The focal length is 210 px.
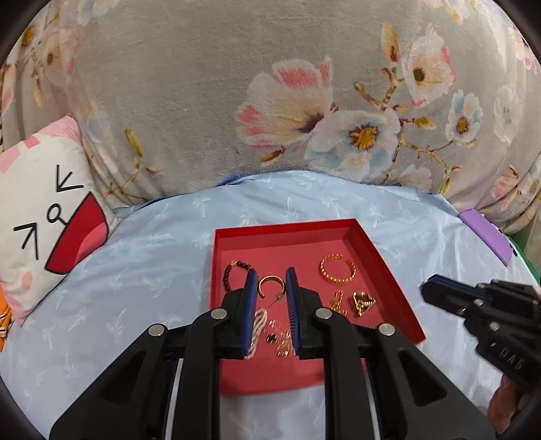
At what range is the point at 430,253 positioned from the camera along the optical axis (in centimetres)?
32.8

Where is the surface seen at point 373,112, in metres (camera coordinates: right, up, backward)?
(0.201, 0.211, -0.334)

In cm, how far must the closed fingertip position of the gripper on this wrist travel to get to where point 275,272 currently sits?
19.0

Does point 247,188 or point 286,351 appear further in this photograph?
point 247,188

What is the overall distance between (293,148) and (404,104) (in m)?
0.261

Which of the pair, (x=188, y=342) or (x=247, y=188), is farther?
(x=247, y=188)

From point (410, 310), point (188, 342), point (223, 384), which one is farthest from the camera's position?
point (410, 310)

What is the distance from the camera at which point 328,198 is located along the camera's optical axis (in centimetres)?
40.8

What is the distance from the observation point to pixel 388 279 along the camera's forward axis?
25.4 cm

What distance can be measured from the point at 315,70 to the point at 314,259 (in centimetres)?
32.1

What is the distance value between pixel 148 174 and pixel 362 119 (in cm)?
46.6

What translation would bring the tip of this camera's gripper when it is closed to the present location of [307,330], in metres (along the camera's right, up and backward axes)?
(0.014, -0.008, 0.059)

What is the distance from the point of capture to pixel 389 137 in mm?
377

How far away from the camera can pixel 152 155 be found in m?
0.367

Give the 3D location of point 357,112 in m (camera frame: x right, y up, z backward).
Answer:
(0.166, 0.207, -0.338)

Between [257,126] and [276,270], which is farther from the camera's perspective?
[257,126]

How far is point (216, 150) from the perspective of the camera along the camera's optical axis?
0.390 metres

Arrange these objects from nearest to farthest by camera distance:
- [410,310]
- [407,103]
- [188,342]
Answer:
[188,342] → [410,310] → [407,103]

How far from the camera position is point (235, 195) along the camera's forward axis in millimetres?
420

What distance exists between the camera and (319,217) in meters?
0.380

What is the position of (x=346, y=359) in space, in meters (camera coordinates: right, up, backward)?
(0.024, -0.045, -0.053)

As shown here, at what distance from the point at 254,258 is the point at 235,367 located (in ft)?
0.586

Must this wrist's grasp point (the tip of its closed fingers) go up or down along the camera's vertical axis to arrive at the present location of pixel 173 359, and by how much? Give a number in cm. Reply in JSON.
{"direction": "down", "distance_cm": 2.0}

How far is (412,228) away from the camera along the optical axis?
369 millimetres

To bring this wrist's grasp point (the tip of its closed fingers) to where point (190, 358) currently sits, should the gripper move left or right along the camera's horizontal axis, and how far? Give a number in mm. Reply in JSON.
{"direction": "left", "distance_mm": 26}

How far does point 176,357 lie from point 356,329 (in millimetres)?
73

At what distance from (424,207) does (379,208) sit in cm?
13.9
